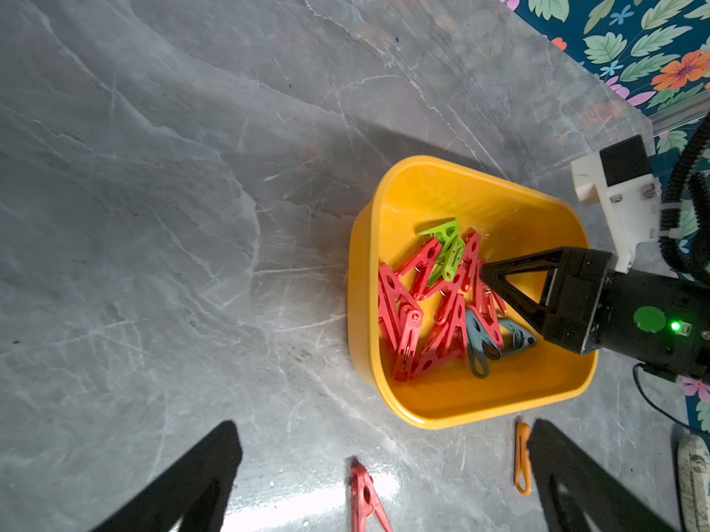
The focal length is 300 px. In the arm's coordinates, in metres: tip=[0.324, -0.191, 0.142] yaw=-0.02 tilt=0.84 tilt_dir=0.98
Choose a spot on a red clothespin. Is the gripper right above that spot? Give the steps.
Red clothespin: at (367, 505)
Spot straight below the gripper: (293, 381)
Error right in the picture ≈ 0.053 m
Error up in the picture ≈ -0.079 m
Picture right, in the arm's axes = (cos(yaw), sin(yaw)) = (cos(-0.02), sin(-0.02)) = (1.000, -0.020)
Picture up, in the arm's axes = (-sin(yaw), cos(yaw)) = (0.020, 1.000)
Move = error right * picture right + error up * picture up = 0.053 * (1.000, -0.020) + (-0.079) * (0.020, 1.000) = (0.051, -0.080) m
New position = tip + move = (0.324, -0.191) + (0.051, -0.080) = (0.375, -0.271) m
Distance to move = sqrt(0.051^2 + (-0.080)^2) = 0.095 m
Lined up (within 0.02 m)? 0.095 >= 0.02, so no
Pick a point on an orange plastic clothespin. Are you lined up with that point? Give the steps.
Orange plastic clothespin: at (518, 466)
Spot straight below the gripper: (293, 381)
Error right in the picture ≈ 0.222 m
Error up in the picture ≈ -0.091 m
Picture right, in the arm's axes = (cos(yaw), sin(yaw)) = (cos(-0.02), sin(-0.02)) = (1.000, -0.020)
Picture up, in the arm's axes = (-sin(yaw), cos(yaw)) = (0.020, 1.000)
Move = error right * picture right + error up * picture up = 0.222 * (1.000, -0.020) + (-0.091) * (0.020, 1.000) = (0.220, -0.095) m
New position = tip + move = (0.324, -0.191) + (0.220, -0.095) = (0.544, -0.286) m
Distance to move = sqrt(0.220^2 + (-0.095)^2) = 0.240 m
Lined up (within 0.02 m)? 0.240 >= 0.02, so no
